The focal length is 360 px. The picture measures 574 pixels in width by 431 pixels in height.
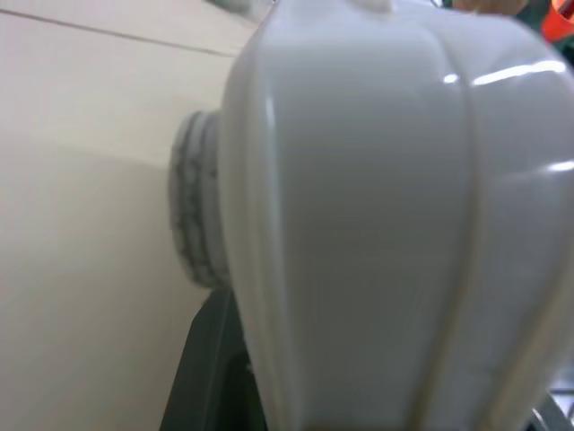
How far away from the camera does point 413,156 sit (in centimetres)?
5.0

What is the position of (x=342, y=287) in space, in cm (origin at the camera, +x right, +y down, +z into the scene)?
(0.8, 1.0, 5.2)

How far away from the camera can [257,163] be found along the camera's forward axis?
51 mm

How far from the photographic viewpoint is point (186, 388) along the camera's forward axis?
0.054 metres

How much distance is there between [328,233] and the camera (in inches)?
2.00

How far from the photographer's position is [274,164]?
0.166 ft

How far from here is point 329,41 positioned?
60 mm

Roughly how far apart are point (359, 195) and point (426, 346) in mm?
25

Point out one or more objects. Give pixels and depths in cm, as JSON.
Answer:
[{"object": "box", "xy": [386, 206], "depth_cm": 5.0}]

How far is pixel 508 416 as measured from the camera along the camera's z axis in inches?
2.04

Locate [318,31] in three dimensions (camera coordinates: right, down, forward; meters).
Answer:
(0.006, -0.033, 0.063)

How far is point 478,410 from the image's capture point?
5.3 cm

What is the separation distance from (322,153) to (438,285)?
2.5cm
